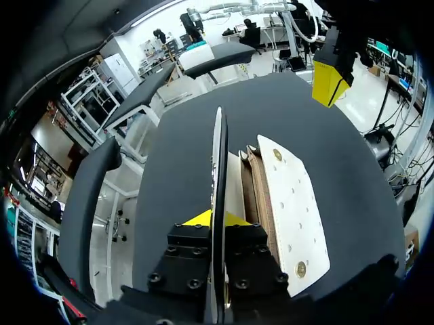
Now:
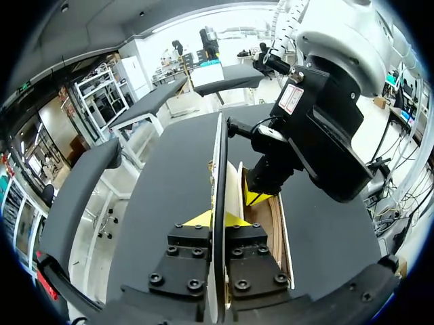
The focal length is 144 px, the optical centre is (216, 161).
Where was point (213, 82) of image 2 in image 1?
[204, 63]
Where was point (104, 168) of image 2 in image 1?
[106, 170]
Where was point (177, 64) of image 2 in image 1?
[162, 53]
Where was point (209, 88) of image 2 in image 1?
[200, 69]
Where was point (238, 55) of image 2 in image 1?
[223, 35]
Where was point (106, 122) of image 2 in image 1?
[100, 124]
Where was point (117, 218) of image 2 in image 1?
[128, 218]
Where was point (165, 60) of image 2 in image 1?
[148, 51]
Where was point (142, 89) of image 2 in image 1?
[130, 84]
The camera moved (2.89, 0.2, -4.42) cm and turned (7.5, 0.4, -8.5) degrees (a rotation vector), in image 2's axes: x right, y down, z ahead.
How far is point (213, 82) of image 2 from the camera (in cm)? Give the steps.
In image 1: (204, 63)
Lens distortion: too large to triangulate
Estimated depth: about 128.3 cm
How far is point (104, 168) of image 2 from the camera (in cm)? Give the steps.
In image 1: (106, 170)
Lens distortion: too large to triangulate
Estimated depth: about 78.5 cm
